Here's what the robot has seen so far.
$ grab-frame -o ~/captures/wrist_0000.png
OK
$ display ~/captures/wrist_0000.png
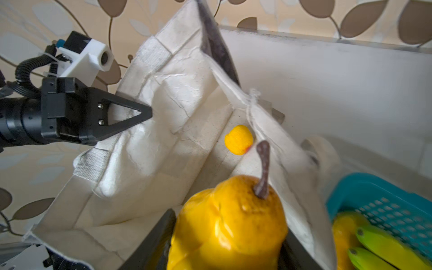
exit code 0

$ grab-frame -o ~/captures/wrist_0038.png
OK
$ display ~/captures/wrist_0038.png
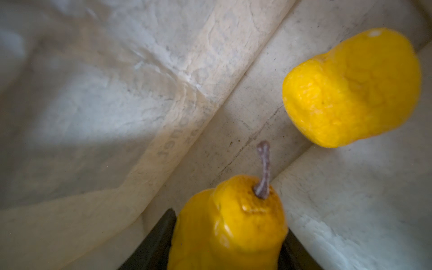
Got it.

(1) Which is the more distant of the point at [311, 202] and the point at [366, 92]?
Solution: The point at [311, 202].
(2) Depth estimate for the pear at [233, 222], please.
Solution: 6.1 centimetres.
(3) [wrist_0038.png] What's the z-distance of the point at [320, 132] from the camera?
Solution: 8.9 centimetres.
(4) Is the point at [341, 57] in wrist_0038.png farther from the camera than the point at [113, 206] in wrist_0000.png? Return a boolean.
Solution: False
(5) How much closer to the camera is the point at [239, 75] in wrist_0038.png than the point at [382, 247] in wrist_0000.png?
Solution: 6.2 centimetres.
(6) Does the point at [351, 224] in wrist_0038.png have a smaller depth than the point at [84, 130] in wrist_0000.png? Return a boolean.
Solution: True
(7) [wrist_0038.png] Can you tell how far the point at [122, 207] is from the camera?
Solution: 12.5 centimetres.
